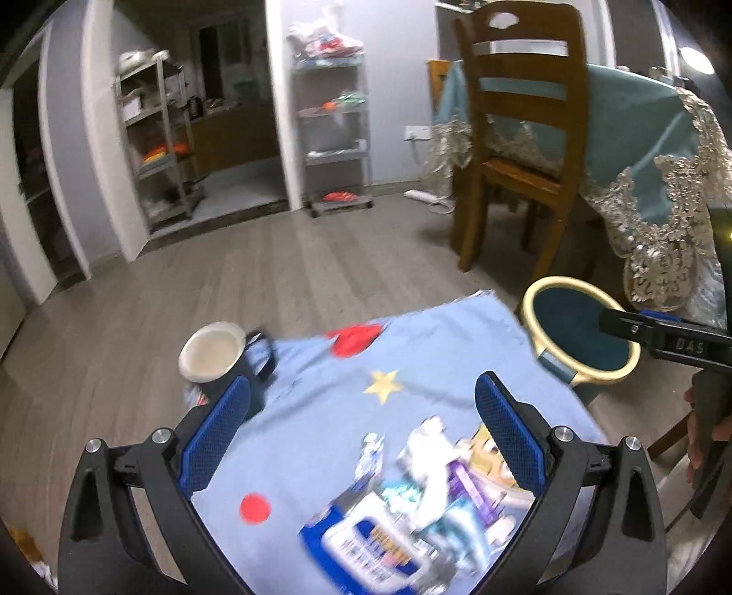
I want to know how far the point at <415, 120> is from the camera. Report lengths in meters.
~1.428 meters
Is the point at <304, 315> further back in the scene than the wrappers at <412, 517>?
yes
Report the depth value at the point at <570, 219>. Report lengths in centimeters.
~53.3 centimeters
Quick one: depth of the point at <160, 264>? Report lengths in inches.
~47.5 inches
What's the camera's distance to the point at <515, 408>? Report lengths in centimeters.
~7.8 centimeters
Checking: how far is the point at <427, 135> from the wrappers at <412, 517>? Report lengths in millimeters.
~1815 millimeters
